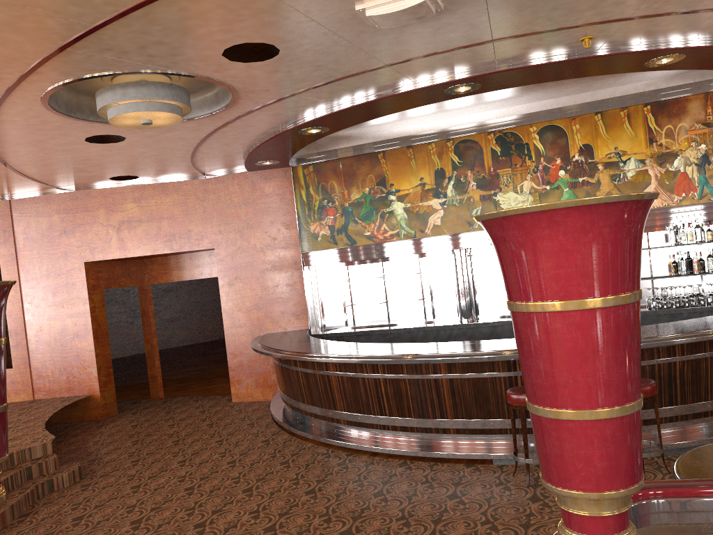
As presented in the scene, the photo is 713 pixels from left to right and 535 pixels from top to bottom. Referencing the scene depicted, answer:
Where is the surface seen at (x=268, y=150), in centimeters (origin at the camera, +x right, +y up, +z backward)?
(-114, 163, -798)

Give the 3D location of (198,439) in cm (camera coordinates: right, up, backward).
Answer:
(-196, -203, -767)

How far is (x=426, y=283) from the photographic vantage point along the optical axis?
29.8ft

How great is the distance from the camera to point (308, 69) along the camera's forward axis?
16.9 ft

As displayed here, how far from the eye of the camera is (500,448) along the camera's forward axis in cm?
574

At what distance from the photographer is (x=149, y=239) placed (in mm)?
9637

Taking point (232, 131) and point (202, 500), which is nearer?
point (202, 500)

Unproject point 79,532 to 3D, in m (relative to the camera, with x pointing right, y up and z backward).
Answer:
(-2.29, -2.12, -5.10)

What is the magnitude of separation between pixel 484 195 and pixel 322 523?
5.23m

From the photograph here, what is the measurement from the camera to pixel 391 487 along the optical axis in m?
5.32

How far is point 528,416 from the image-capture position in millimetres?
5631

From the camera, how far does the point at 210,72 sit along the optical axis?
4.96m

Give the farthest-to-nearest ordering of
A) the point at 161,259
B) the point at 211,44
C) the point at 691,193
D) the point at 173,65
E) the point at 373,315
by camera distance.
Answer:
the point at 161,259 → the point at 373,315 → the point at 691,193 → the point at 173,65 → the point at 211,44

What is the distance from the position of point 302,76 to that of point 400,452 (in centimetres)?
363

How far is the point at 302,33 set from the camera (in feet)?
14.3

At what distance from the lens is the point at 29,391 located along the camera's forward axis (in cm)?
969

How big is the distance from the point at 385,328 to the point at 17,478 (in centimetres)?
488

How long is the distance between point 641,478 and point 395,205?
25.6ft

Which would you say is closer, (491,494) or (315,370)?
(491,494)

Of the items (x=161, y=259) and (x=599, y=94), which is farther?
(x=161, y=259)

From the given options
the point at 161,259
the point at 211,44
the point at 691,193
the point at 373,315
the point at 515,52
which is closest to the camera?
the point at 211,44

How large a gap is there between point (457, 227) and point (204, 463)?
4.55 m

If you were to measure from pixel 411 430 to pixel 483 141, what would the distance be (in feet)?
14.0
